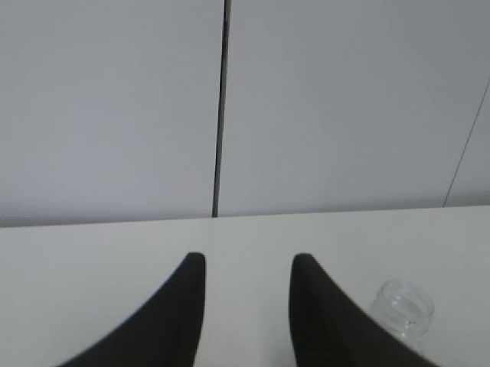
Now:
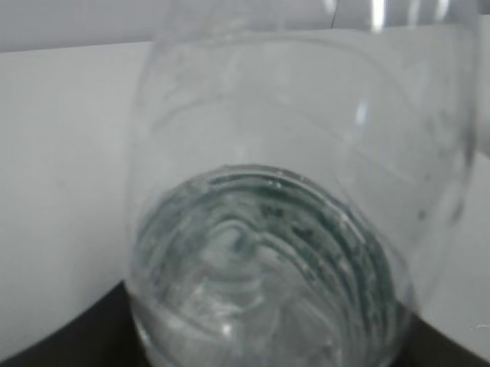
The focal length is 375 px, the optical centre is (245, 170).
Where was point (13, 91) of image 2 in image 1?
[229, 249]
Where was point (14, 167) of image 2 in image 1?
[235, 303]
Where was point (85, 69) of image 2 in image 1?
[266, 234]
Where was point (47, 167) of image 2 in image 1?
[250, 306]
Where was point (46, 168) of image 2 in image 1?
[249, 307]
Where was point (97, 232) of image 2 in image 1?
[276, 355]
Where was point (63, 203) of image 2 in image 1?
[259, 332]
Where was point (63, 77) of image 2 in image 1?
[254, 240]
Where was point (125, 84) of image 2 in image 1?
[289, 249]
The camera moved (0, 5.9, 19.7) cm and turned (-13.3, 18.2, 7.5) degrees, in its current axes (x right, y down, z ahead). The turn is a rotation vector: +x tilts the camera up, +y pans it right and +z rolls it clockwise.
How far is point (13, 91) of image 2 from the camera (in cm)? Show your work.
Same point in image 1: (229, 249)
Lens distortion: small
Corrected for the turn = (229, 249) rotated by (13.3, -18.2, -7.5) degrees = (111, 172)
Disparity in x = 111 - 13 = 98 px
Pixels from centre = 111 - 245 = -134 px
Depth = (focal length * move right - pixels from centre * move ahead) / disparity = (375 * 0 - (-134) * 19.7) / 98 = (0 - (-2639.8)) / 98 = 2639.8 / 98 = 26.9 cm
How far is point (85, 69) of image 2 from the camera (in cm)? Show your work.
Same point in image 1: (266, 234)
Lens distortion: small
Corrected for the turn = (266, 234) rotated by (13.3, -18.2, -7.5) degrees = (147, 151)
Disparity in y = 151 - 69 = 82 px
Pixels from centre = 151 - 170 = -19 px
Depth = (focal length * move down - pixels from centre * move ahead) / disparity = (375 * 5.9 - (-19) * 19.7) / 82 = (2212.5 - (-374.3)) / 82 = 2586.8 / 82 = 31.5 cm
